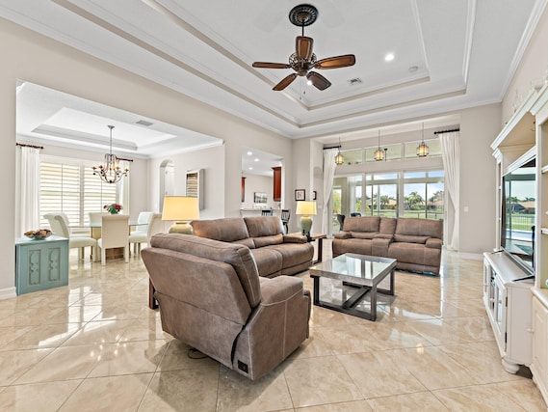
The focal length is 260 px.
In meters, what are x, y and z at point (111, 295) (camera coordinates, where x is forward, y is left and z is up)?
(3.26, 2.02, -1.11)

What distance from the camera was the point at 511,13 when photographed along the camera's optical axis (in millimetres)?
2850

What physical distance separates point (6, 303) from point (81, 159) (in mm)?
5736

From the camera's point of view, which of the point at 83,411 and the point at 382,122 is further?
the point at 382,122

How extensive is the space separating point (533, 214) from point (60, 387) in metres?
3.53

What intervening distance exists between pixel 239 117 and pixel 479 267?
577 centimetres

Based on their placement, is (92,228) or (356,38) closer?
(356,38)

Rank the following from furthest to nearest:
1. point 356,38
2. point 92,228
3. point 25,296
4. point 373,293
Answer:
1. point 92,228
2. point 356,38
3. point 25,296
4. point 373,293

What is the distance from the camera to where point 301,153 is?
313 inches

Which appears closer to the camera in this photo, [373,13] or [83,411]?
[83,411]

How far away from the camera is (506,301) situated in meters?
1.81

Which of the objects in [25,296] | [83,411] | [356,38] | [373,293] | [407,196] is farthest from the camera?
[407,196]

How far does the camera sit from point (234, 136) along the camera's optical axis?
614 cm

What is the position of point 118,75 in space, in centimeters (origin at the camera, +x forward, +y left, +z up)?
(397, 235, 197)

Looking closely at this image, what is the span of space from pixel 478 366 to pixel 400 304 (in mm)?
1166

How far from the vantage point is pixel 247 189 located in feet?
41.5

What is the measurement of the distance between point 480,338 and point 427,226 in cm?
282

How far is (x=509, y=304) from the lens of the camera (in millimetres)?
1766

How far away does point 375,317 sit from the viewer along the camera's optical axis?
8.46 ft

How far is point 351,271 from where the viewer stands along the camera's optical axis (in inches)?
115

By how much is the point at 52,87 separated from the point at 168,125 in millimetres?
1772

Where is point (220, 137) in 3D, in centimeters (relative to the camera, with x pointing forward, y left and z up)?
(578, 119, 152)

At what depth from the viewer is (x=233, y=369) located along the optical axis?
5.44 ft
